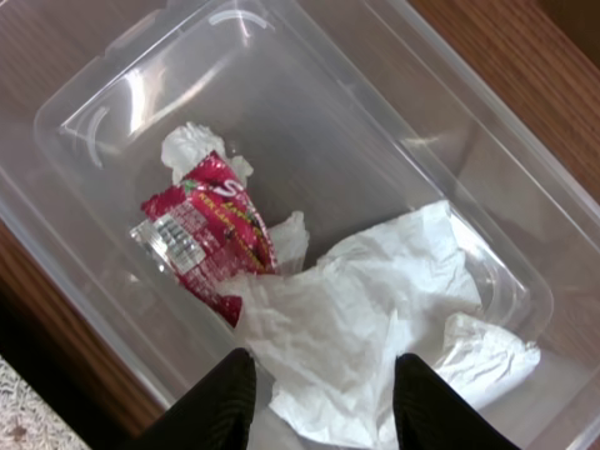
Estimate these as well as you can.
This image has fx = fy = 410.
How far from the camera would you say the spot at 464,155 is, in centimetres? Around 22.7cm.
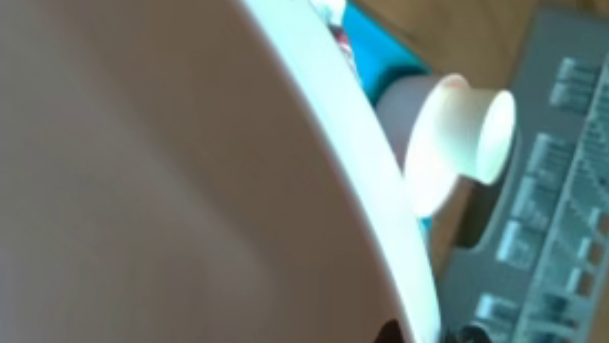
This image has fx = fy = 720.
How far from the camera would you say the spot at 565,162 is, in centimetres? Around 78.2cm.
